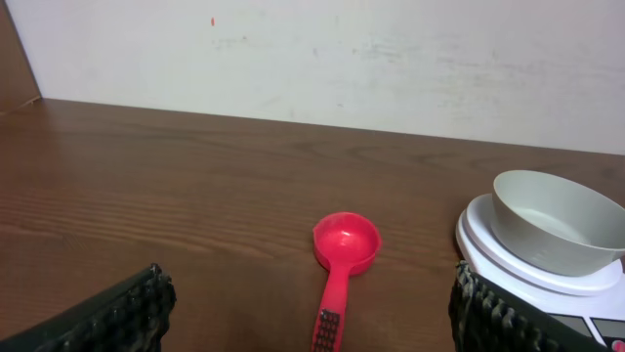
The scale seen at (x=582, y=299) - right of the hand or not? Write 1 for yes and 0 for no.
1
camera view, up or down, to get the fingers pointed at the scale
down
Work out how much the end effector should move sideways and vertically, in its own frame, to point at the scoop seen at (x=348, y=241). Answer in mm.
34 to the right, 129 down
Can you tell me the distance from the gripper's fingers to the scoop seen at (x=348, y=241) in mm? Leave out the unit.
234
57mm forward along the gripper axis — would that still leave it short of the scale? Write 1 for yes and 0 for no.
1
